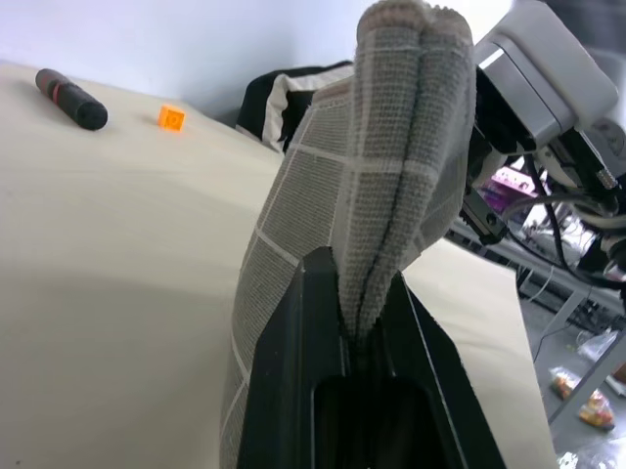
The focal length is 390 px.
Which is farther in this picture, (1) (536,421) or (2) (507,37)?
(1) (536,421)

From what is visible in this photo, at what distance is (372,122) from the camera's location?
0.215 feet

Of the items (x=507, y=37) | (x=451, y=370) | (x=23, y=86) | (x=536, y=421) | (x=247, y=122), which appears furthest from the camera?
(x=247, y=122)

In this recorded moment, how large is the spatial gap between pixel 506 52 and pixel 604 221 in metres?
0.203

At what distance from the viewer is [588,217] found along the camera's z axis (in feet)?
0.873

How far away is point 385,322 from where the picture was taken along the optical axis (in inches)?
2.45

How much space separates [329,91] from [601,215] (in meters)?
0.223

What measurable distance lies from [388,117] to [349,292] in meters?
0.030

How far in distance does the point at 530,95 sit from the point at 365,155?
9.4 cm

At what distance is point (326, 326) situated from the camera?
2.36 inches

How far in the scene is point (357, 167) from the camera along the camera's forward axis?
0.065m

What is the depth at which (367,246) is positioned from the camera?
6.4cm

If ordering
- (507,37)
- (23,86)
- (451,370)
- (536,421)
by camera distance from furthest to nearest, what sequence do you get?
(23,86) → (536,421) → (507,37) → (451,370)

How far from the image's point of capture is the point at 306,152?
144 millimetres

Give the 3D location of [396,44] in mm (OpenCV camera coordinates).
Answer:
(14, -33, 65)

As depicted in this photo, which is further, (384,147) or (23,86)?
(23,86)

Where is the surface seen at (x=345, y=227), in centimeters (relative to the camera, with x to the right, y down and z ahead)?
(0.6, -0.1, 6.7)

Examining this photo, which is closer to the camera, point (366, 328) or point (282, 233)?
point (366, 328)

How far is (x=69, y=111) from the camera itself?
41.9 centimetres

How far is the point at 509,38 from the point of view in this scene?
12.6 cm

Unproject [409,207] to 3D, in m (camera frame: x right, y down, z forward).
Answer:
(0.016, -0.005, 0.064)

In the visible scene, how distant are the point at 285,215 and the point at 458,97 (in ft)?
0.270
